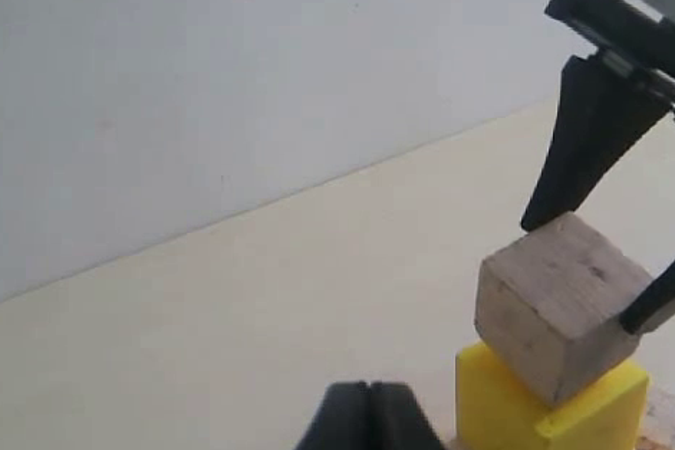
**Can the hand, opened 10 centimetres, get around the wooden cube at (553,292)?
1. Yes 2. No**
1.

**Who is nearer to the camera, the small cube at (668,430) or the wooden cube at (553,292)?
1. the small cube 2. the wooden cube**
2.

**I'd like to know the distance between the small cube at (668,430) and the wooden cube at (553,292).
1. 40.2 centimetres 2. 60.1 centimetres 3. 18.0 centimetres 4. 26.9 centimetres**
3.

